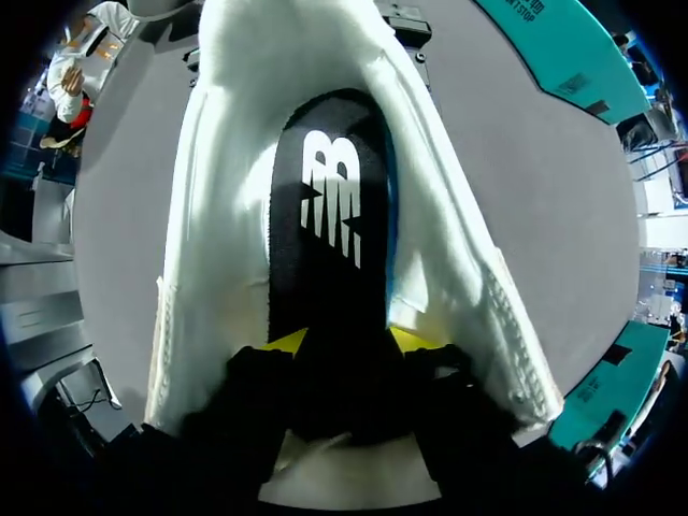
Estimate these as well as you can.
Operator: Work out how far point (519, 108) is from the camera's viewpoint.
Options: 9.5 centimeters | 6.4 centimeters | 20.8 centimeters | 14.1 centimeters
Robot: 14.1 centimeters
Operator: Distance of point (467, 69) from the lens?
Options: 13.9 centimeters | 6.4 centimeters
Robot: 13.9 centimeters
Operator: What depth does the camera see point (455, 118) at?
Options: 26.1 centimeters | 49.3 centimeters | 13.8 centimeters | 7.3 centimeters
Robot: 13.8 centimeters
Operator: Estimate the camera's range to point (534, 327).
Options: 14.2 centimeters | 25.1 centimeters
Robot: 14.2 centimeters
